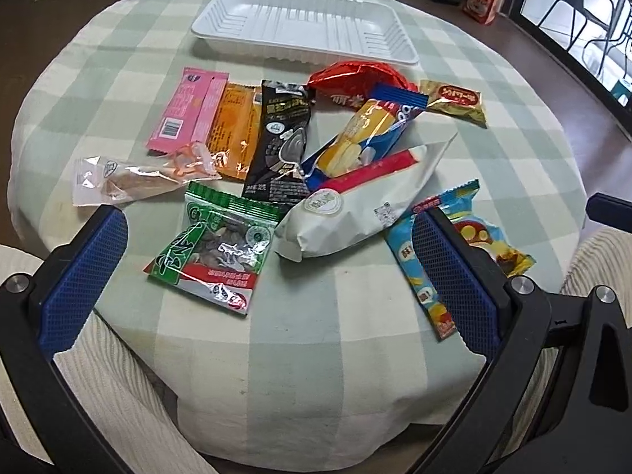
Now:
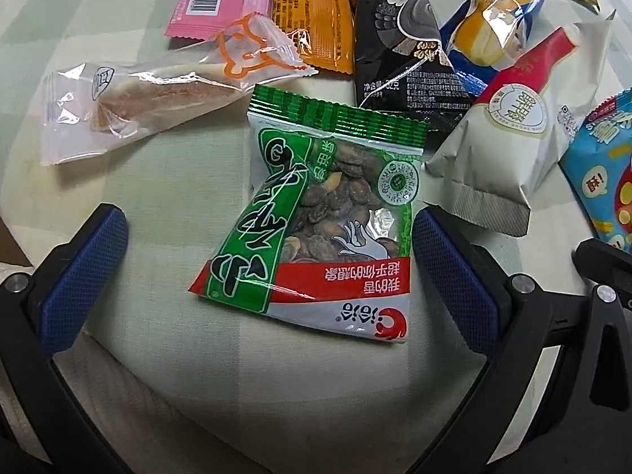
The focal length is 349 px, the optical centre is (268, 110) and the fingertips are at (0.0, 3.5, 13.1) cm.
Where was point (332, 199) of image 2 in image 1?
[220, 239]
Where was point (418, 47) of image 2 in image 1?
[283, 167]
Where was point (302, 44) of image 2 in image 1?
[221, 160]
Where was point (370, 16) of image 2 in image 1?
[264, 146]
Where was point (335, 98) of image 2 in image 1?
[231, 191]
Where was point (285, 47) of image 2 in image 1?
[208, 163]
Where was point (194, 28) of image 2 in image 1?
[162, 145]
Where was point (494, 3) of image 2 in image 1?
[348, 137]
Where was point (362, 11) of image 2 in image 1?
[261, 143]
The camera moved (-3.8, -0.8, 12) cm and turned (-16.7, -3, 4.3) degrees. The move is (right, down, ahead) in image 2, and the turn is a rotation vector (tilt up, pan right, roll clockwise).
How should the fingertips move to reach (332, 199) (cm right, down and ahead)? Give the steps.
Match in image 1: (220, 239)
Lens distortion: too large to triangulate
Depth by eye ~ 10.5 cm
Right of the camera = (x - centre x) * depth / focal length = (332 - 268) * 10.5 / 349 = 1.9 cm
Down from the camera = (y - centre y) * depth / focal length = (199 - 110) * 10.5 / 349 = 2.7 cm
Offset = (right, down, depth) - fingertips = (1.9, 2.7, 10.5) - (0.0, 3.5, 13.1) = (1.9, -0.8, -2.6) cm
Would closing now pinch that exact spot? maybe
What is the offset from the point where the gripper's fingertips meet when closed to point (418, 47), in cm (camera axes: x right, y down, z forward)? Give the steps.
Match in image 1: (283, 167)
Lens distortion: too large to triangulate
Depth by eye ~ 13.6 cm
Right of the camera ~ 6.4 cm
Down from the camera ~ -2.7 cm
Offset = (right, down, depth) - fingertips = (6.4, -2.7, 13.6) - (0.0, 3.5, 13.1) = (6.4, -6.2, 0.5) cm
Would closing now pinch that exact spot? no
